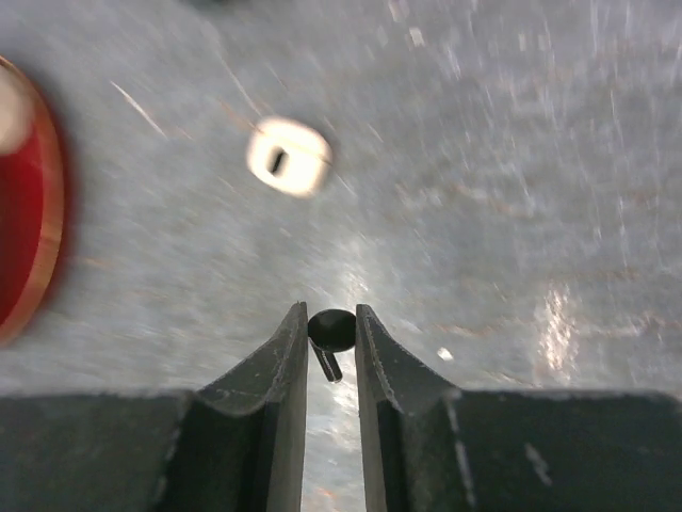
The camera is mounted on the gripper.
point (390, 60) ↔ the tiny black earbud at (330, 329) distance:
0.22 meters
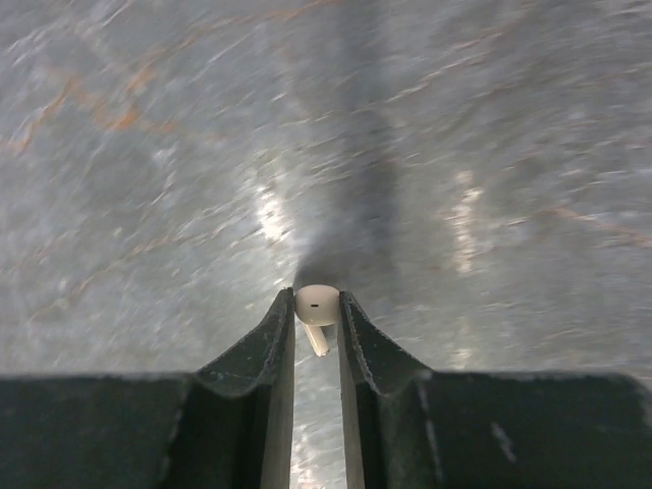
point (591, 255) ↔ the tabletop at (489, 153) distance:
0.05 meters
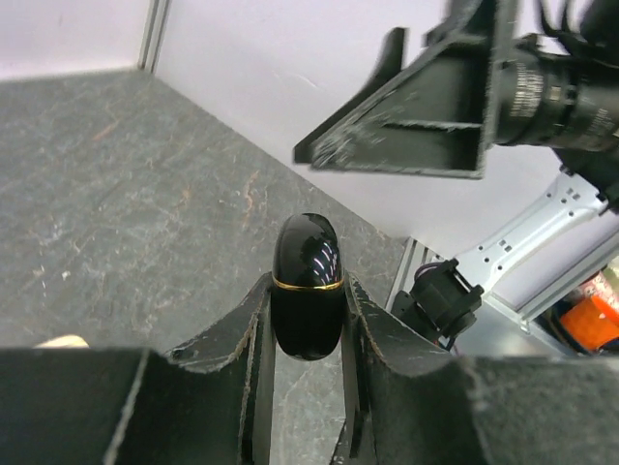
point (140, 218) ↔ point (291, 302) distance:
0.47 meters
